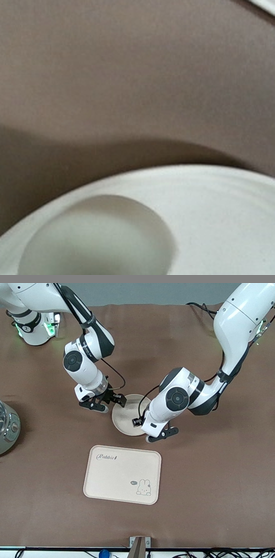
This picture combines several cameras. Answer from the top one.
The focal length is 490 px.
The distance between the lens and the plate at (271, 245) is 21.7 cm.
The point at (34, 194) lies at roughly 20.1 cm from the camera.
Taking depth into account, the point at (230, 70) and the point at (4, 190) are 10.3 cm apart.
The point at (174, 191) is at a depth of 20.0 cm.
